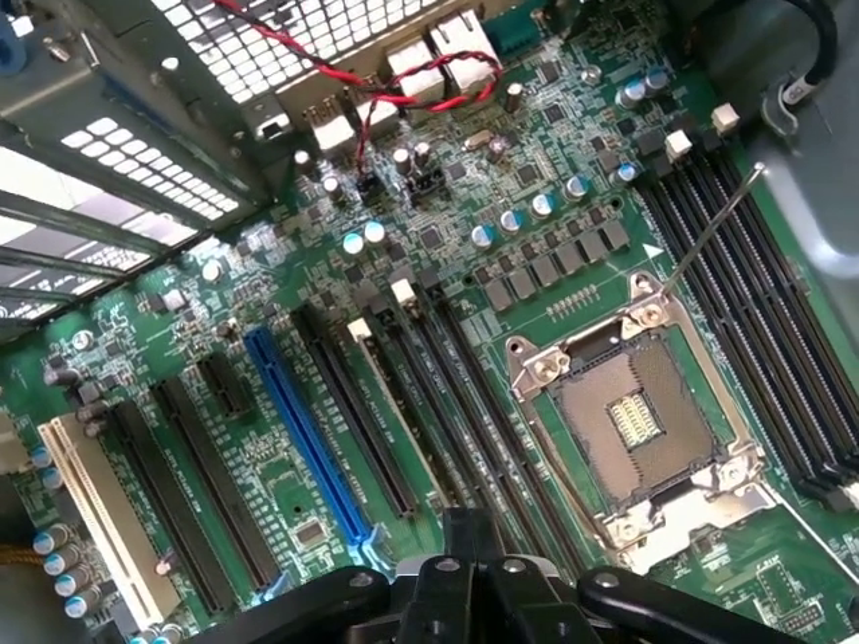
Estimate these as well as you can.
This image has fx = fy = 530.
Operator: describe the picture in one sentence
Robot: A black gripper is held over a green motherboard with an empty CPU socket, several expansion and memory slots, and a twisted red and black wire near the top.
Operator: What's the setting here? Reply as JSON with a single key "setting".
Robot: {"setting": "inside an open computer case"}
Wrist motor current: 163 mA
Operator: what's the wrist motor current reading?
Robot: 163 mA
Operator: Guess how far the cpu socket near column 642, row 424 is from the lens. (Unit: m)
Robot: approx. 0.210 meters
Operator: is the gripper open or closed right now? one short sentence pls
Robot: The gripper looks closed.
